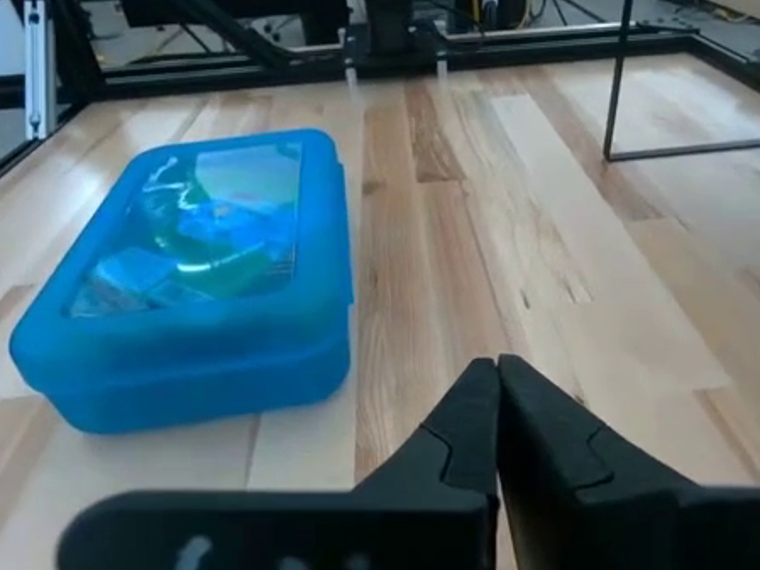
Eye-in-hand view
Prompt: How far off is the box from whoever took this picture in cm? No need to be exact. Say it as you would aloud.
Response: Twenty-two centimetres

Prompt: Exceeds 6 centimetres in width: the box?
Response: Yep

